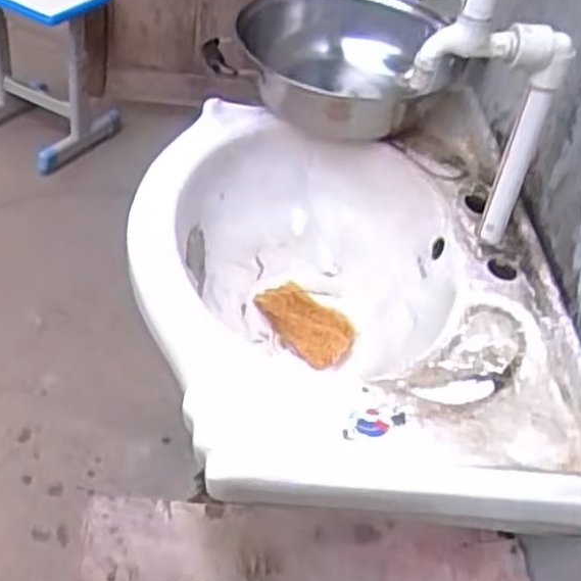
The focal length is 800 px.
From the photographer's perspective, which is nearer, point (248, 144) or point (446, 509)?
point (446, 509)

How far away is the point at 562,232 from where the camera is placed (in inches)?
30.66

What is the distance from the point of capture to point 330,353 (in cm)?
86.5

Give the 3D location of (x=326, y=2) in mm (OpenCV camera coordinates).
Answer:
(44, -357, 1002)

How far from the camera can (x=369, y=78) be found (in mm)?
1027

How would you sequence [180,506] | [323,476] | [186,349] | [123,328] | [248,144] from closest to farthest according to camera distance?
1. [323,476]
2. [186,349]
3. [180,506]
4. [248,144]
5. [123,328]

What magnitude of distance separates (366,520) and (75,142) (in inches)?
63.34

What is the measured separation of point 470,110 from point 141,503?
2.035ft

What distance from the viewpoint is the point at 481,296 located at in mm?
770

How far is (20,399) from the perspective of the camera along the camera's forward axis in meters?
1.574

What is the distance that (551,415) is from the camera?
0.682 m

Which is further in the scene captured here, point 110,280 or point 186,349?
point 110,280

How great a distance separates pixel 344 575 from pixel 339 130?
0.486 metres

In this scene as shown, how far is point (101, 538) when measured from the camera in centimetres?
78.5

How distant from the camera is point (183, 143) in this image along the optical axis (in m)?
0.875

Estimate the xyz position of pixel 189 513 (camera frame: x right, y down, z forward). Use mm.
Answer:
(-106, 232, 826)

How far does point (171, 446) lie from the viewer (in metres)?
1.533

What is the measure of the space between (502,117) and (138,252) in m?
0.478

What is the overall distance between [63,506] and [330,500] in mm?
927

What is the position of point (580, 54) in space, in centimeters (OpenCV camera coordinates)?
(26.6, -21.7, 76.0)

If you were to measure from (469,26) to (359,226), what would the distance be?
1.075ft

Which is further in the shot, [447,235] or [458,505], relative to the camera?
[447,235]

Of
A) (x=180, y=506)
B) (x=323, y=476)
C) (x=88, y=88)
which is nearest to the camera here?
(x=323, y=476)
